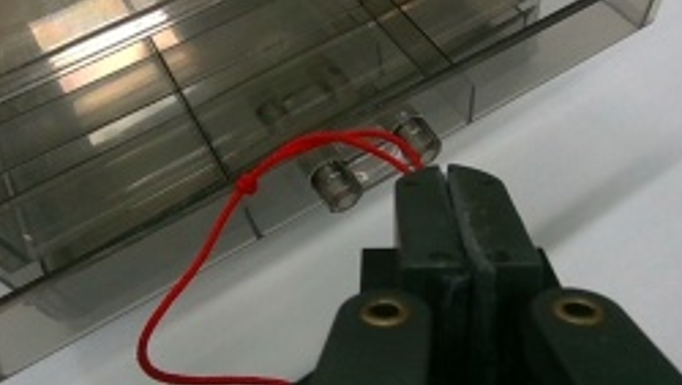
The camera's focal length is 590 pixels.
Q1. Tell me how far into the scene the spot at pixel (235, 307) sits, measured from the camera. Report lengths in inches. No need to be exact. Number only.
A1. 9

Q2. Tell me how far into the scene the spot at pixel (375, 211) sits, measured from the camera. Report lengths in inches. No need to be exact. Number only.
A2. 10

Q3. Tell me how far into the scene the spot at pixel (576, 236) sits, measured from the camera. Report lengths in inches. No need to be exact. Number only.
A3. 9

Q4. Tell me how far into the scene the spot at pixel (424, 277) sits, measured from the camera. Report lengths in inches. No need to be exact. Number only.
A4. 3

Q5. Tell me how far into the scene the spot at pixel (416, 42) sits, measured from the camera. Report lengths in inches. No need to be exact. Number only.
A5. 7

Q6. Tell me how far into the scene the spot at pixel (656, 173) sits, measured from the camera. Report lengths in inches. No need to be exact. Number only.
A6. 10

